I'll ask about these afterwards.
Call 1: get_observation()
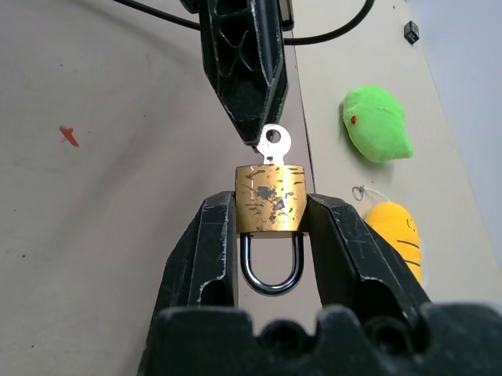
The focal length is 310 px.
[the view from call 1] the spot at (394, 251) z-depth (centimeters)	6.9
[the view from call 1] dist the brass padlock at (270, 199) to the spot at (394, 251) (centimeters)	4.0
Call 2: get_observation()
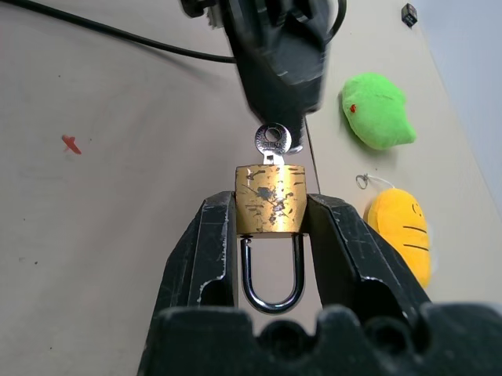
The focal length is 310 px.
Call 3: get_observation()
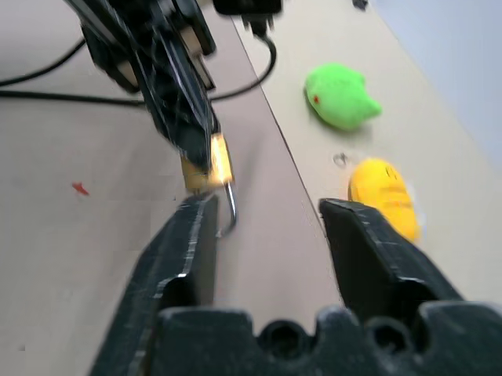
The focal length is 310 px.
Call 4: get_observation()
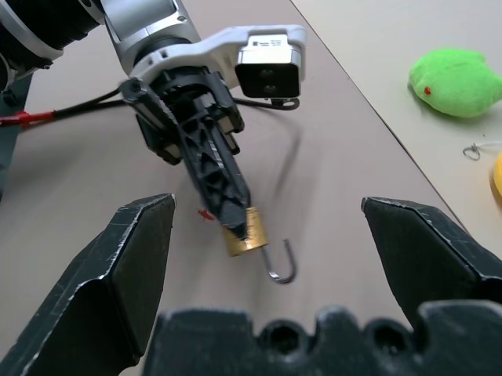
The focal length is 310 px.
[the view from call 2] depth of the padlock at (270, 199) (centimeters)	9.9
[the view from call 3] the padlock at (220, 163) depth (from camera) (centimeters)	13.8
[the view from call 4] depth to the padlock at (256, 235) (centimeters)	16.2
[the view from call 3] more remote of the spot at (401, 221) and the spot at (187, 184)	spot at (401, 221)
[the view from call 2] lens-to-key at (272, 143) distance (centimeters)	11.4
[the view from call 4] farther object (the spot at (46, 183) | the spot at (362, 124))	spot at (362, 124)
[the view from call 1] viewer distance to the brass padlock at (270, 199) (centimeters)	9.8
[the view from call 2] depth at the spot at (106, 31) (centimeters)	24.5
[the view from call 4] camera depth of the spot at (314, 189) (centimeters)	28.2
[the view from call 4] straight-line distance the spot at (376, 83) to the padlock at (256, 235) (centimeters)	30.8
